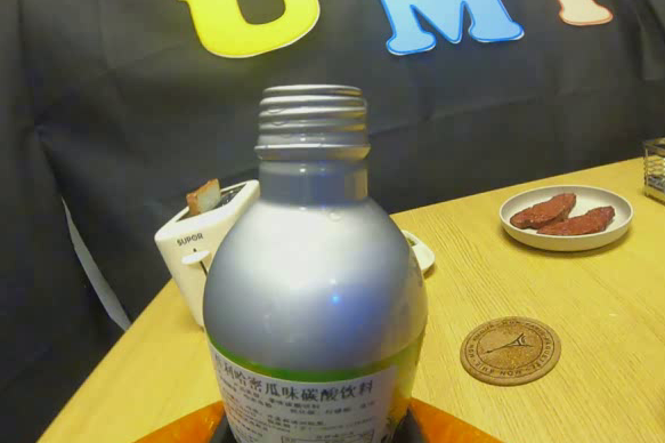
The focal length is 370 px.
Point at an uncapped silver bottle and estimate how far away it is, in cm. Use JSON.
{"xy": [314, 309], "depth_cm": 7.9}
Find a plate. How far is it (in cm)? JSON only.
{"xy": [566, 217], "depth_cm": 49.0}
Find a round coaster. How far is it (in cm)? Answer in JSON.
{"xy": [510, 349], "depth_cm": 28.8}
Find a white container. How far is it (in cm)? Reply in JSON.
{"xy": [199, 243], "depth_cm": 42.9}
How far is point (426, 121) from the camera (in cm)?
71.0
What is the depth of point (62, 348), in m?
0.665
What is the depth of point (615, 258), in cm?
36.4
